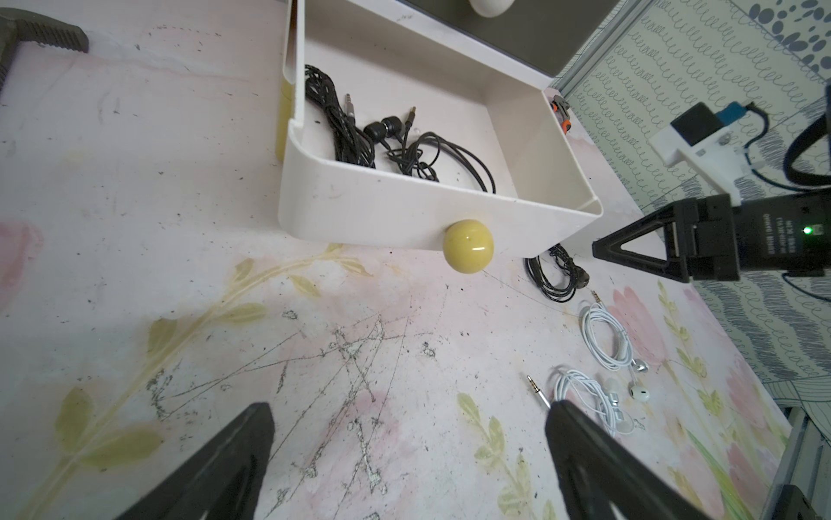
how wide would u say the yellow knob is 2.8 centimetres
